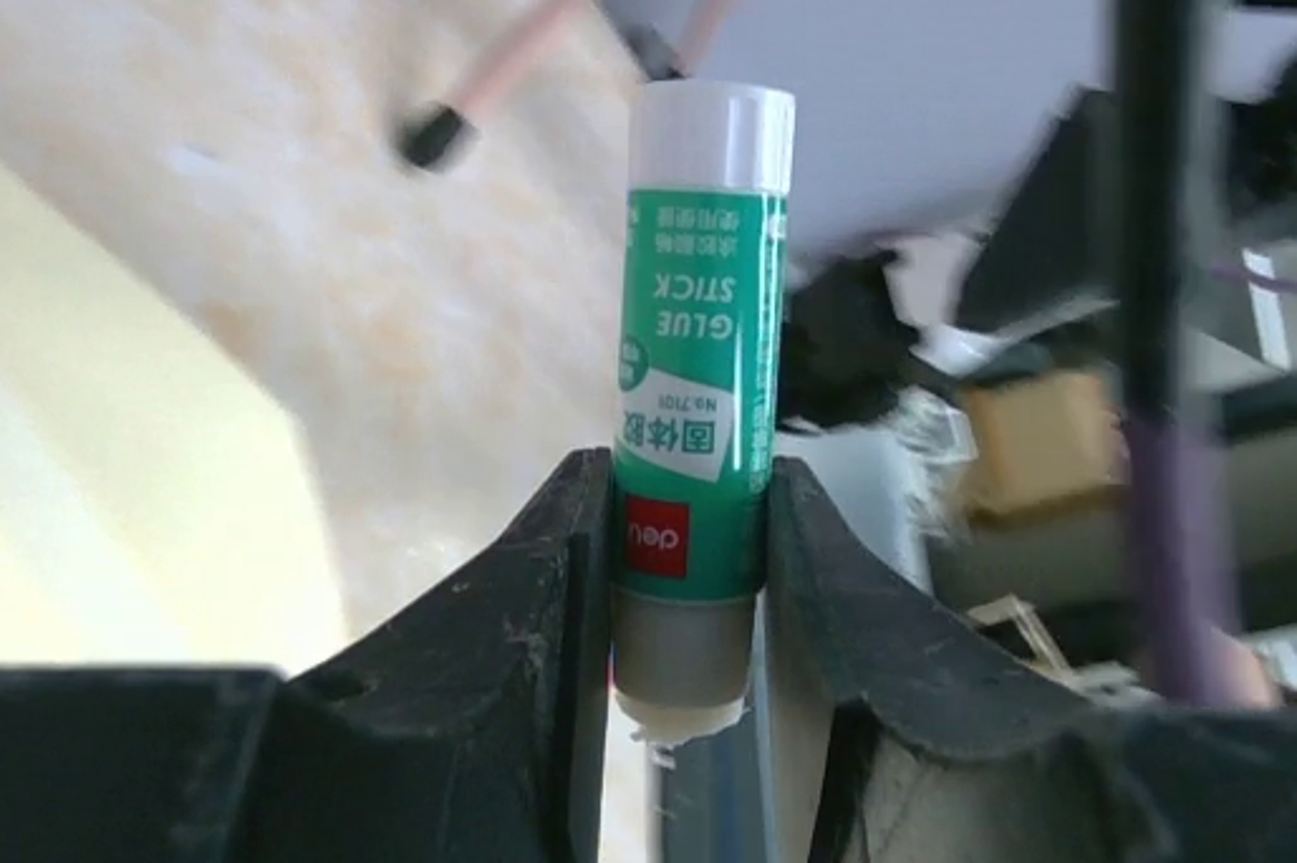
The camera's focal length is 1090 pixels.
Need depth of the glue stick from the camera. A rough figure will do.
12cm
Okay, and how long is the glue stick? A rough figure will do.
8cm
What's the glue stick's width? A rough figure will do.
2cm
